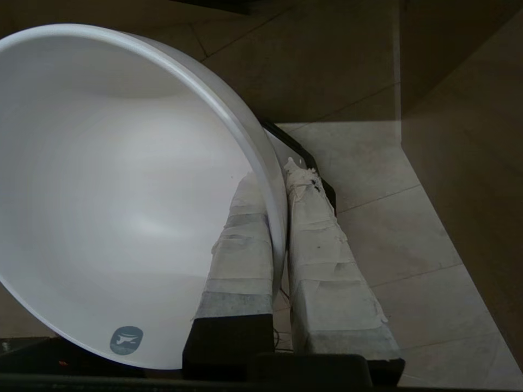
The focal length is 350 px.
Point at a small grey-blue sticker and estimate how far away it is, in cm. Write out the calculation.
Pixel: (126, 339)
Opposite edges: (113, 333), (138, 346)
Size in pixels = √((138 - 113)² + (346 - 333)²) = 28 px
Real size ≈ 1.3 cm
Depth = focal length · real size / size in pixels = 350 · 1.3 / 28 = 16.2 cm
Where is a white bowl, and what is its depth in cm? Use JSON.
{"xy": [107, 142], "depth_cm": 16.2}
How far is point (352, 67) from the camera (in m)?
1.053
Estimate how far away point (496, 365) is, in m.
1.359
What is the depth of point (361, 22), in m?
1.002
